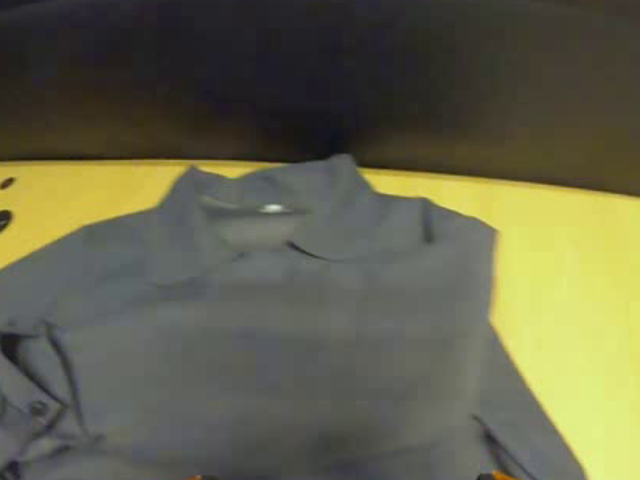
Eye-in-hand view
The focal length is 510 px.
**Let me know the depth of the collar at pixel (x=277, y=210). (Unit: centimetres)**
45.7 centimetres

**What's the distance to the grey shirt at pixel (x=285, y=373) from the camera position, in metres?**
0.321 metres

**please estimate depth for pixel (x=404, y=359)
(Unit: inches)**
12.7 inches

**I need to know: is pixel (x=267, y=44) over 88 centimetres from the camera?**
No

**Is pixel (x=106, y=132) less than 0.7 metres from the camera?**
Yes

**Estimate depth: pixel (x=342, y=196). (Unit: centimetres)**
45.9 centimetres

